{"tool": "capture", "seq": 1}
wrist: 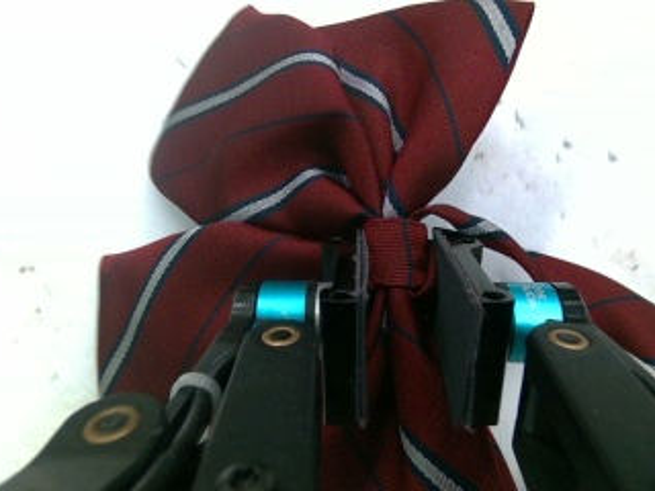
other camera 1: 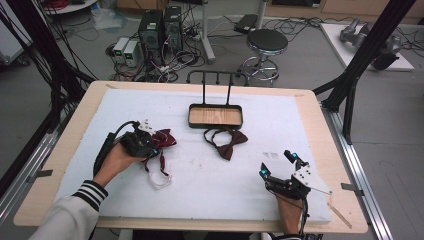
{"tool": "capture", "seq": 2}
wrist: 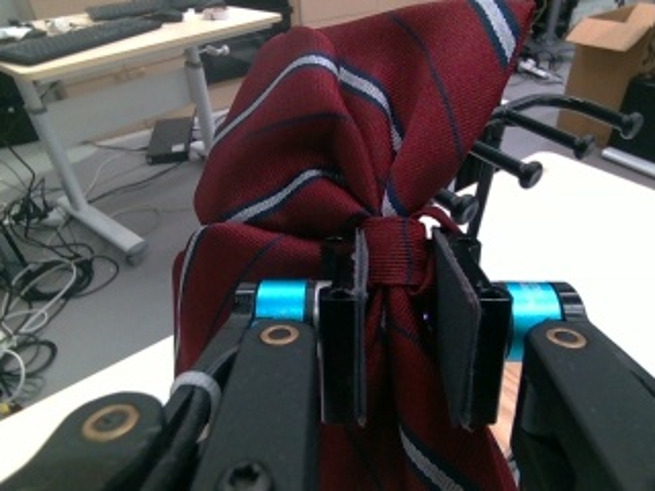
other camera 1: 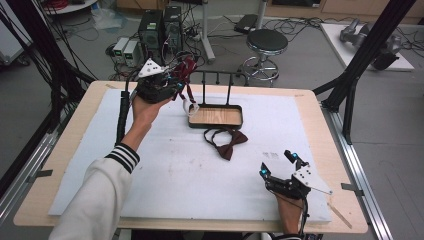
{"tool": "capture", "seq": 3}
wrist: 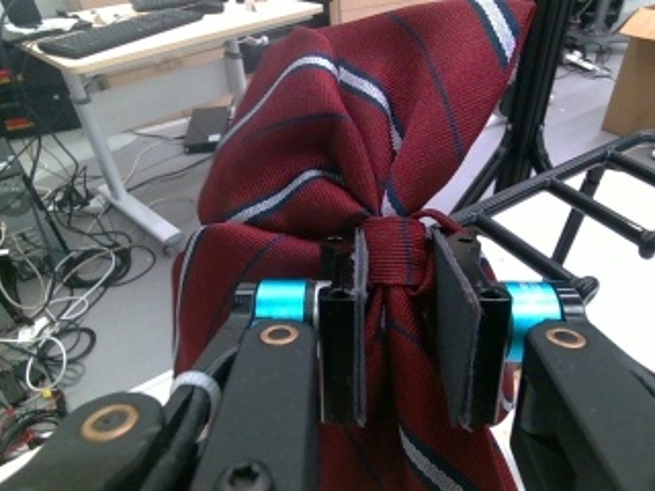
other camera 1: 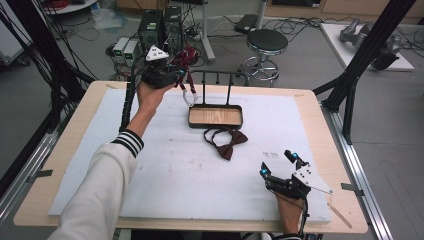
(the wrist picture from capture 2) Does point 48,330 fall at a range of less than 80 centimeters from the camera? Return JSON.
{"result": false}
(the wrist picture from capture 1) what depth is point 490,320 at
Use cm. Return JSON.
{"result_cm": 7}
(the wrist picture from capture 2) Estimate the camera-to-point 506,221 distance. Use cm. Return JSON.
{"result_cm": 48}
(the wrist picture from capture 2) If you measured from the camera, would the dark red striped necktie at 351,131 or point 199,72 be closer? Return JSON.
{"result": "dark red striped necktie at 351,131"}
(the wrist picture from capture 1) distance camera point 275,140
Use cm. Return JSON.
{"result_cm": 10}
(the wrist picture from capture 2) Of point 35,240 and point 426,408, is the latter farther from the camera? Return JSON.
{"result": false}
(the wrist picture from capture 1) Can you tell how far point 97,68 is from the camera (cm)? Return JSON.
{"result_cm": 16}
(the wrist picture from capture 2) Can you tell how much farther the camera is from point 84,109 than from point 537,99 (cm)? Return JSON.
{"result_cm": 130}
